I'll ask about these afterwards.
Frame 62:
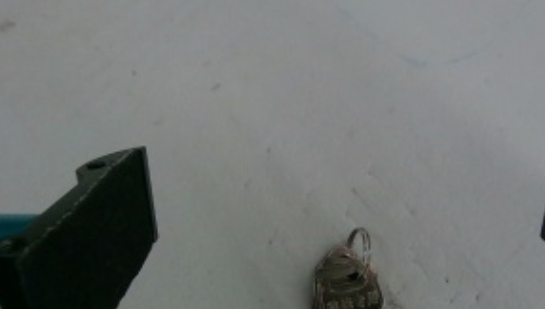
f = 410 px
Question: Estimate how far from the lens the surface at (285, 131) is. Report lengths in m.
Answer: Relative to the camera, the surface at (285, 131) sits at a depth of 0.195 metres.

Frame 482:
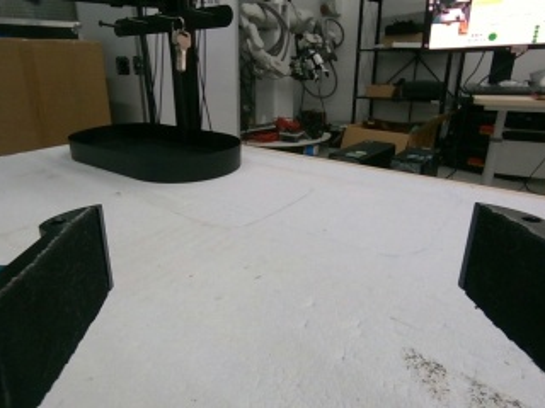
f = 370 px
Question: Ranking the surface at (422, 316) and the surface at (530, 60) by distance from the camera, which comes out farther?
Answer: Between the surface at (422, 316) and the surface at (530, 60), the more distant from the lens is the surface at (530, 60).

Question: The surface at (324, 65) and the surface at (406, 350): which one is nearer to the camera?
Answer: Between the surface at (324, 65) and the surface at (406, 350), the one closer to the camera is the surface at (406, 350).

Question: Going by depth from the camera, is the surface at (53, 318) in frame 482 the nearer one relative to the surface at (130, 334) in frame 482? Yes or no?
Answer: yes

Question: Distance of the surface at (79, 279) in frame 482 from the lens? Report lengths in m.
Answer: The photo places the surface at (79, 279) in frame 482 at a depth of 0.077 metres.

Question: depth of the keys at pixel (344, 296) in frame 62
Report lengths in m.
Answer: The distance from the camera to the keys at pixel (344, 296) in frame 62 is 0.159 metres.

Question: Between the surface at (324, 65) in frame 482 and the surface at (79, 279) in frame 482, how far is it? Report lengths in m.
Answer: The vector from the surface at (79, 279) in frame 482 to the surface at (324, 65) in frame 482 has a length of 3.713 metres.

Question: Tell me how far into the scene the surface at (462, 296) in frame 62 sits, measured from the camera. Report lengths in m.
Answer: Seen from the camera, the surface at (462, 296) in frame 62 lies at a depth of 0.162 metres.

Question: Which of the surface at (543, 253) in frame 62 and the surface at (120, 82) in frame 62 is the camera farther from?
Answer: Depth comparison of the surface at (543, 253) in frame 62 and the surface at (120, 82) in frame 62: the farther is the surface at (120, 82) in frame 62.

